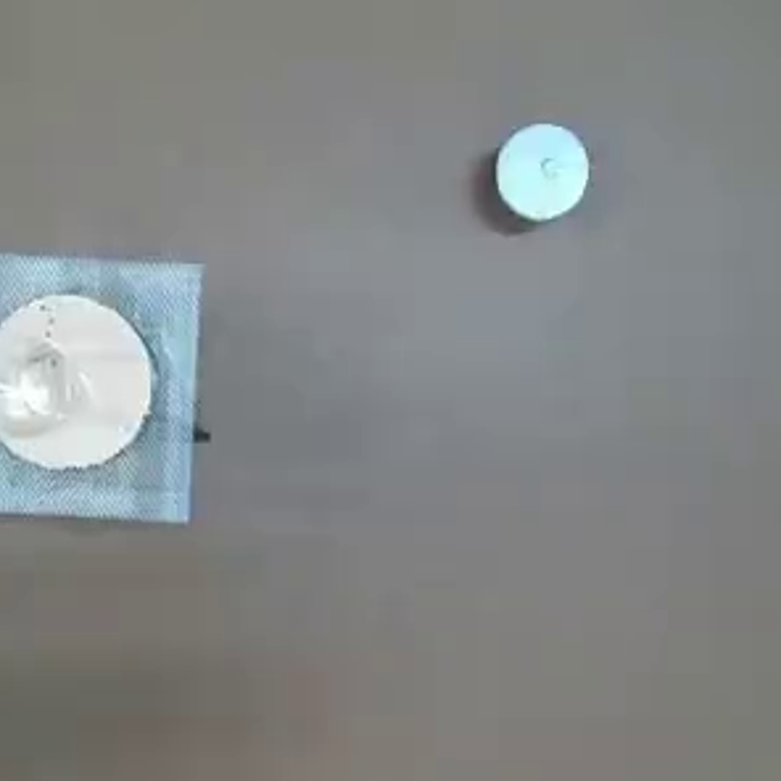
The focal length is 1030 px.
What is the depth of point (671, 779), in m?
0.64
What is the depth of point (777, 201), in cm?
60.1
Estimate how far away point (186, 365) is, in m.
0.50
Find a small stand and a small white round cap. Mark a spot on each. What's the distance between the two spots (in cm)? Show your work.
Small stand: pixel (69, 381), depth ≈ 49.3 cm
Small white round cap: pixel (539, 170), depth ≈ 57.2 cm
Offset in the image plane ≈ 28.1 cm
Depth offset = 57.2 - 49.3 = 7.9 cm
Straight-line distance = √(offset in the image plane² + depth offset²) = √(28.1² + 7.9²) = 29.2 cm
